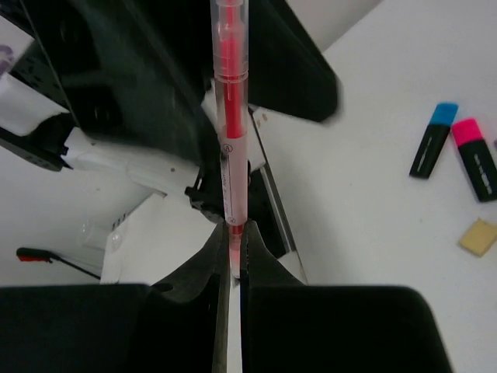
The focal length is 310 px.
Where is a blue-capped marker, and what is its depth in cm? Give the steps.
Position in the image: (437, 131)
Edge pixels: (416, 176), (450, 102)
Span in the image = sqrt((450 - 416)**2 + (176 - 102)**2) = 81 px
True span ~ 10.6 cm
Depth = focal length * true span / span in the image = 310 * 10.6 / 81 = 40.6 cm
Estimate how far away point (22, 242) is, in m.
0.977
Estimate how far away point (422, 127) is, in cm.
40.9
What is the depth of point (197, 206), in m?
0.444
